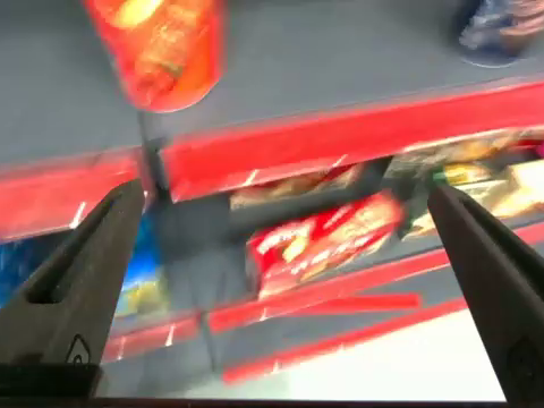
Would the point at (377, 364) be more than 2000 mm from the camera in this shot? No
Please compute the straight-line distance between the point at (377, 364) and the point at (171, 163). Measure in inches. 42.2 in
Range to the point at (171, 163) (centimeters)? 27.4 cm
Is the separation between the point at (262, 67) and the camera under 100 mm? No
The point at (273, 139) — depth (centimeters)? 28.3 cm
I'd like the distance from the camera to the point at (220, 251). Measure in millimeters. 666 mm
